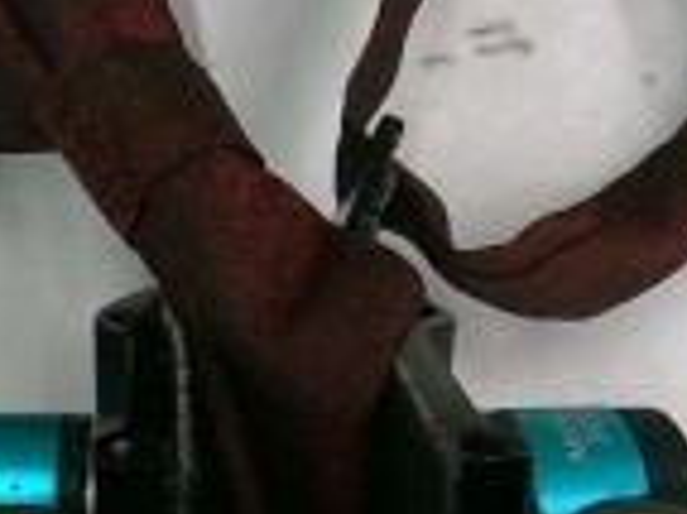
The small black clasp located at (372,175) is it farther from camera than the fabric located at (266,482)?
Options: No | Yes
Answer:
Yes
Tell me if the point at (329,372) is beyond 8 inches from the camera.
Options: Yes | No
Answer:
No
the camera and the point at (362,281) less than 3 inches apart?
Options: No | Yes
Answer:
No
